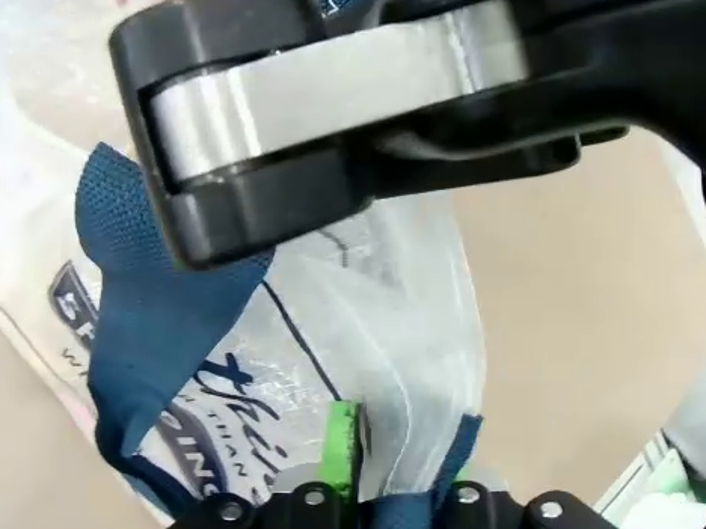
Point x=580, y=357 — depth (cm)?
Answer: 46.5cm
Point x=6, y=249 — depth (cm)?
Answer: 31.8cm
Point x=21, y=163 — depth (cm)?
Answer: 32.9cm
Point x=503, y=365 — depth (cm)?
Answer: 43.4cm
